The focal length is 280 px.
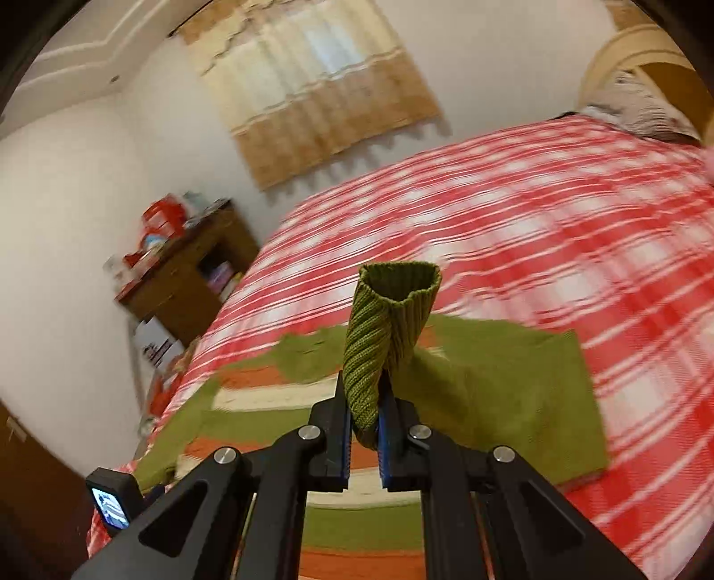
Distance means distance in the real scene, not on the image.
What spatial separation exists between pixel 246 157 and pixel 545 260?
87.39 inches

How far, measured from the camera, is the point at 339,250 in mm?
631

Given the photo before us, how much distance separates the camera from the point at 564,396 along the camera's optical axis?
0.185 m

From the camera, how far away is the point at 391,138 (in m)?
1.753

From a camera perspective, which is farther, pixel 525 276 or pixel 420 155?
pixel 420 155

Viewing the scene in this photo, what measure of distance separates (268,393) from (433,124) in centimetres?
205.8

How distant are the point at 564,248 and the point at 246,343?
57.1 centimetres

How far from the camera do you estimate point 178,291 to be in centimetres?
142.7

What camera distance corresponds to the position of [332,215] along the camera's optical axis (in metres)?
0.889

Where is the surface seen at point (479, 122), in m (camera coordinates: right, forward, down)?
(0.896, 1.560, -1.377)

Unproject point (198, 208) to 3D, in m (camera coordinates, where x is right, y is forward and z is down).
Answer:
(-1.432, 2.025, -0.884)

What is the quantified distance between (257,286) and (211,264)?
5.219 feet

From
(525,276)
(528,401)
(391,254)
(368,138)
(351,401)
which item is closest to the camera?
(351,401)

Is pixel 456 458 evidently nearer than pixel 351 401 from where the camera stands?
Yes

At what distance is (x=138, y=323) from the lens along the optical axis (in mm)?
1520

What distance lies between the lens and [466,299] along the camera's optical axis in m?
0.334

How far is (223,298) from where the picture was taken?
6.085 ft

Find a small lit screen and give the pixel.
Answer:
(109, 499)
